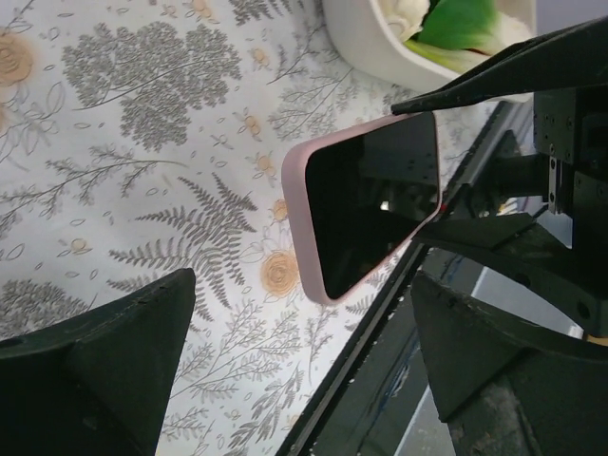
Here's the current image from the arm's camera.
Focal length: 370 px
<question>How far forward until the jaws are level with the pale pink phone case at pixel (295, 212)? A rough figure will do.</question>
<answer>Estimated 2 cm.</answer>
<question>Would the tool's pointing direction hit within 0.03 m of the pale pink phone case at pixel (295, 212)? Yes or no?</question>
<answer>Yes</answer>
